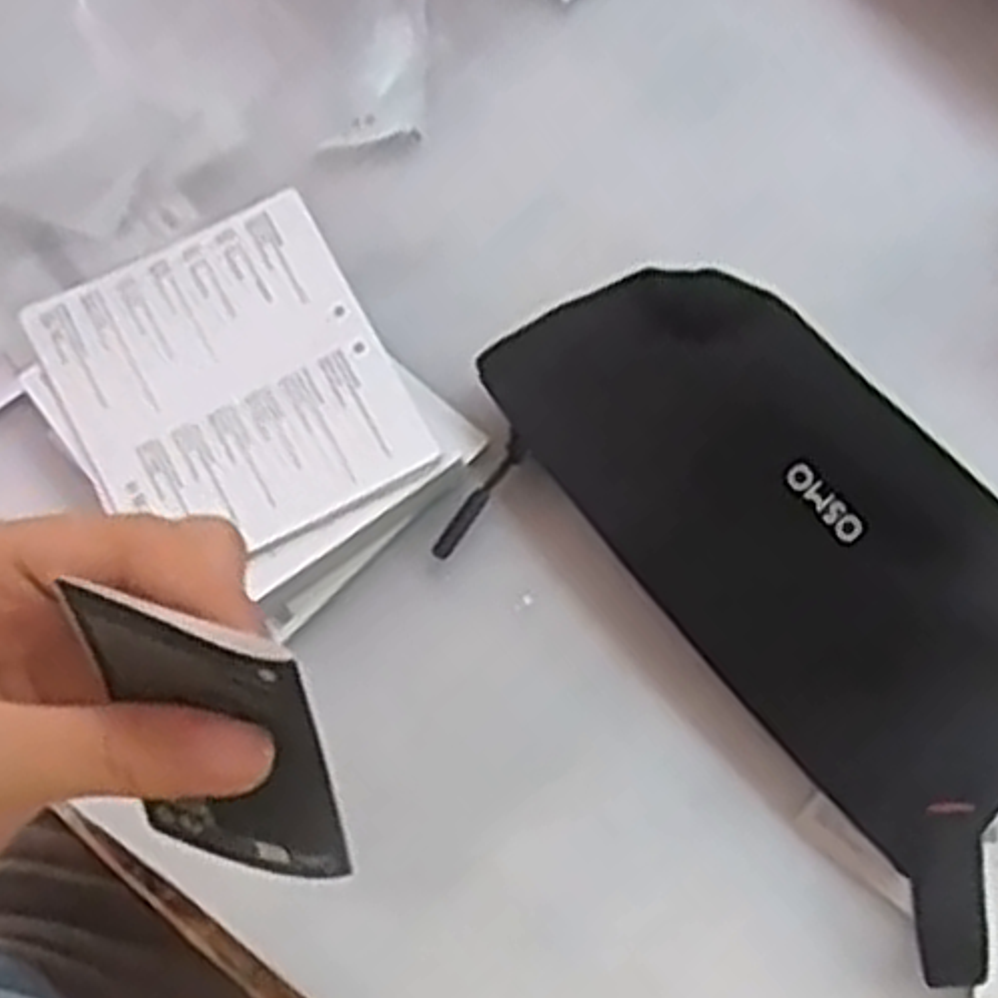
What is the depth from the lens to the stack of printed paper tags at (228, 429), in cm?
42.9
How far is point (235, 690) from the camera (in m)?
0.28
